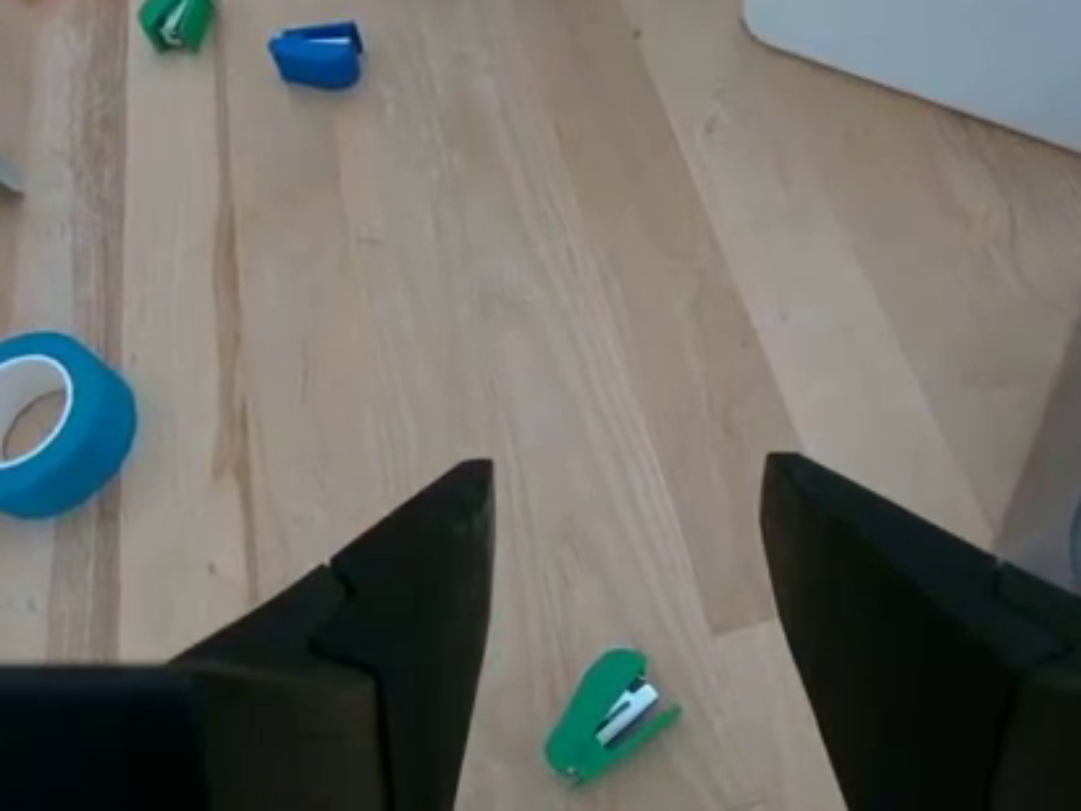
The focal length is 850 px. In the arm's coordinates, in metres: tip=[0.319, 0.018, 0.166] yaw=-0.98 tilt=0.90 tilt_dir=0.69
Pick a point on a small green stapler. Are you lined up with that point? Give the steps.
Small green stapler: pixel (604, 712)
Going straight down, the gripper lands at: (651, 684)
Offset right in the picture ≈ -0.014 m
Offset up in the picture ≈ -0.008 m
Picture right, in the arm's axes = (cos(yaw), sin(yaw)) = (cos(-0.98), sin(-0.98)) = (0.557, -0.830)
Picture up, in the arm's axes = (-sin(yaw), cos(yaw)) = (0.830, 0.557)
Move = offset right × picture right + offset up × picture up = -0.014 × (0.557, -0.830) + (-0.008) × (0.830, 0.557) = (-0.014, 0.007) m
Target = tip + move = (0.319, 0.018) + (-0.014, 0.007) = (0.305, 0.025) m
Distance to move = √((-0.014)² + 0.007²) = 0.016 m
Lined up (within 0.02 m)? 0.016 < 0.02, so yes
